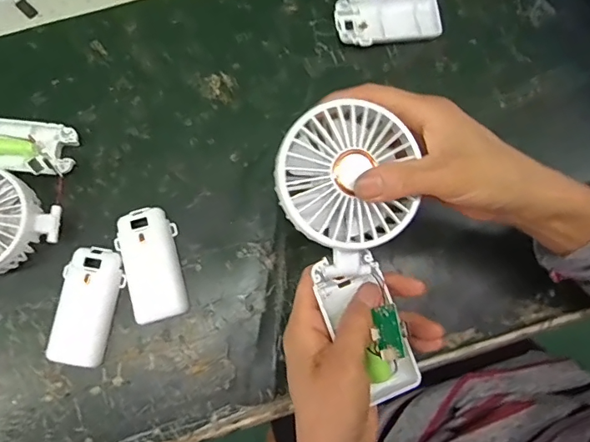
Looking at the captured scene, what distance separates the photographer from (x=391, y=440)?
43.7cm

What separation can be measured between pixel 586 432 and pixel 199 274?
30.3cm

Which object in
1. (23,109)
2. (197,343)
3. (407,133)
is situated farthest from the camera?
(23,109)

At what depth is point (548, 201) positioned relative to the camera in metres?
0.28

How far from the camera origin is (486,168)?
0.883ft

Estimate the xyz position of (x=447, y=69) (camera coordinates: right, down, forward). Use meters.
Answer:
(0.141, -0.140, 0.438)

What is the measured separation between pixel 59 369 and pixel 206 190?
0.19 meters

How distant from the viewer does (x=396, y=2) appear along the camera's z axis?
44.5cm

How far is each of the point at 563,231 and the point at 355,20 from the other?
0.27 meters

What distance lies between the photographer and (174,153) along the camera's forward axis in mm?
423

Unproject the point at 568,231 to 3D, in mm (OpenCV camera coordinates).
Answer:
(173, 7, 300)

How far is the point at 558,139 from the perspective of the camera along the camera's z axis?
0.44m

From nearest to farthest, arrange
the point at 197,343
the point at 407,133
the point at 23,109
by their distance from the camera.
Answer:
1. the point at 407,133
2. the point at 197,343
3. the point at 23,109

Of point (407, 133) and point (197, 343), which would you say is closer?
point (407, 133)

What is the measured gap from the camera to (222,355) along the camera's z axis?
1.274 ft

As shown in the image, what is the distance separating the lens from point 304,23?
45.3 centimetres

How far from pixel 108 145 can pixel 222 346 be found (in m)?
0.21

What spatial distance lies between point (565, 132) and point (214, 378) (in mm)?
382

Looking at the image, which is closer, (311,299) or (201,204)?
(311,299)

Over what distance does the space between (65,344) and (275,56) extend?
31.0 centimetres

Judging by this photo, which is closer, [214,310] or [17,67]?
[214,310]

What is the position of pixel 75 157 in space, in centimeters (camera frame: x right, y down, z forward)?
(-19.7, -5.7, 42.3)

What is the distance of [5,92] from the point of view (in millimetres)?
437
